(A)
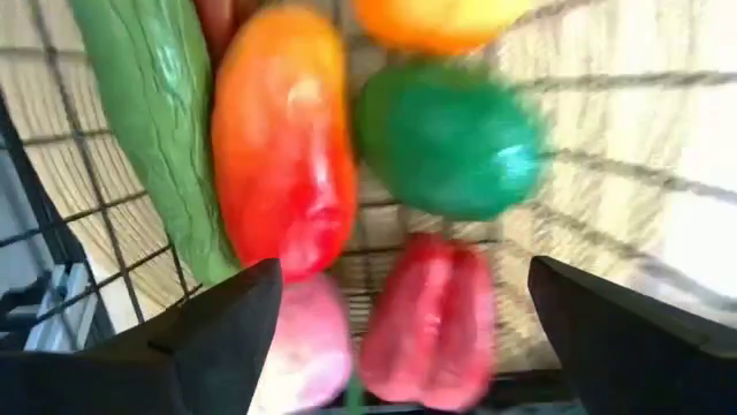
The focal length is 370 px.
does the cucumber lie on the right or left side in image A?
left
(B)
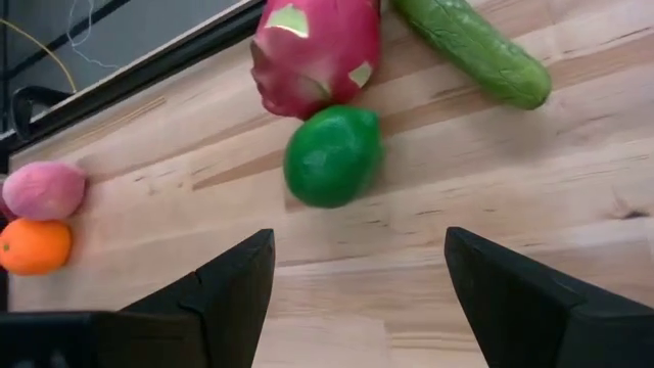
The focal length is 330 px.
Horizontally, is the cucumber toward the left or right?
right
